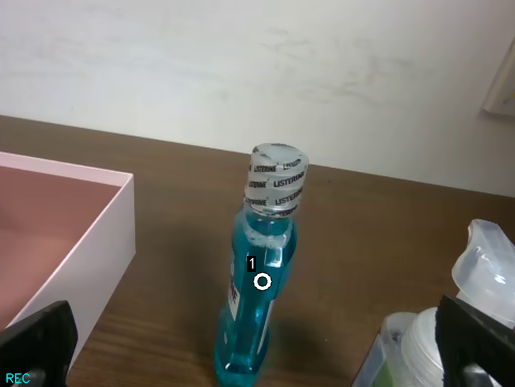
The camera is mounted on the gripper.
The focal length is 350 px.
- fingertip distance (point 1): 4 inches
